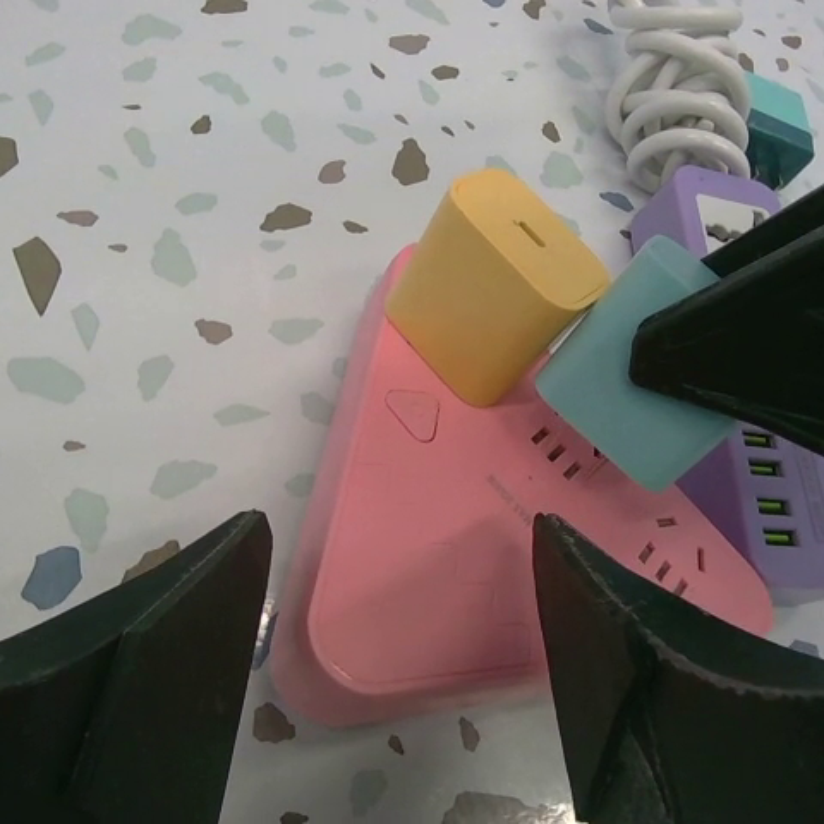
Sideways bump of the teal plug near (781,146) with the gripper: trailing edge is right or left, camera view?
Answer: left
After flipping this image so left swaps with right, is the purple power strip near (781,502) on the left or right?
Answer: left
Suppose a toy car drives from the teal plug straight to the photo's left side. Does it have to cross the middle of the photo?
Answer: yes
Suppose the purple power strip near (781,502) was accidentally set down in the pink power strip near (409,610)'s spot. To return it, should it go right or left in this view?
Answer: right
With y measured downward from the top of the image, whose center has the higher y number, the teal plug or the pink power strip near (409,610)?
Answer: the pink power strip
